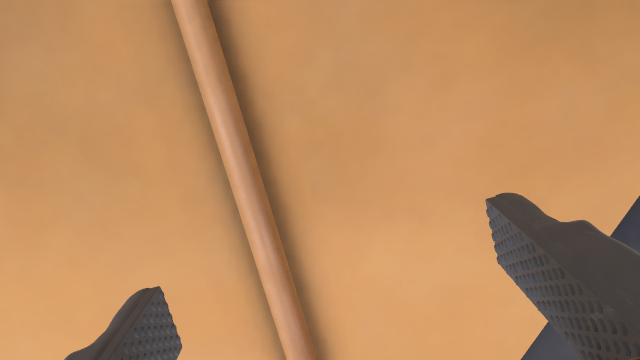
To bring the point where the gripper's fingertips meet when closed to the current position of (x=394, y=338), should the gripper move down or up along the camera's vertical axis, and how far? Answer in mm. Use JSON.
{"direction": "down", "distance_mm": 51}

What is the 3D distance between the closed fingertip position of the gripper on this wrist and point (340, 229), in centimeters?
9.1

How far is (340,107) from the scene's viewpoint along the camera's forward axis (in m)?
0.260

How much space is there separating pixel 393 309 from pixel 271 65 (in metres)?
0.138

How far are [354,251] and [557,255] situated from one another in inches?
6.16

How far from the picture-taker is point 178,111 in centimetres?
26.1

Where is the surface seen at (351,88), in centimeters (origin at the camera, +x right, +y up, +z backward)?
(1.5, 4.3, -25.7)

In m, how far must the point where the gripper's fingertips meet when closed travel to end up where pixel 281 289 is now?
0.087

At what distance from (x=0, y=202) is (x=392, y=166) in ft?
0.642

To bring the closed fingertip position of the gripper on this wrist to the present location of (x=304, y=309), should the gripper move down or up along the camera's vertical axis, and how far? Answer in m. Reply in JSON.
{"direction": "down", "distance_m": 0.035}

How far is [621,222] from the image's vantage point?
28.3 centimetres

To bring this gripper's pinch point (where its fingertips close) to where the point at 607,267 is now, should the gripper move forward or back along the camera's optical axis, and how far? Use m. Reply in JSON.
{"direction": "back", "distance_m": 0.071}

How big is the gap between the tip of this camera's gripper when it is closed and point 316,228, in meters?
0.091

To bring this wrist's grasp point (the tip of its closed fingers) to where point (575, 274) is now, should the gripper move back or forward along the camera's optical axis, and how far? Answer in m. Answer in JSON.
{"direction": "back", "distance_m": 0.068}

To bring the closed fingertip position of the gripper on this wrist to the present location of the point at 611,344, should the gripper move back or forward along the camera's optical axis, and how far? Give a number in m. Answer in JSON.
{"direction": "back", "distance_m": 0.080}

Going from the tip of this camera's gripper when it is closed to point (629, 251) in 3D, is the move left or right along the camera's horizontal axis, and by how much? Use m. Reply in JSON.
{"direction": "right", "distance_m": 0.063}

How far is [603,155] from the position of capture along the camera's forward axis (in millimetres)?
263

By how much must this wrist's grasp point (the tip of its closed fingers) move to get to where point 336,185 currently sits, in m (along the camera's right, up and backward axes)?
(0.005, 0.029, -0.085)

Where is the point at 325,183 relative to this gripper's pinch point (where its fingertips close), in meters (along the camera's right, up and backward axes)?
(0.000, 0.030, -0.085)

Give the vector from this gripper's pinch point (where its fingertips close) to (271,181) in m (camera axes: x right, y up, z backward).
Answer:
(-0.027, 0.031, -0.085)
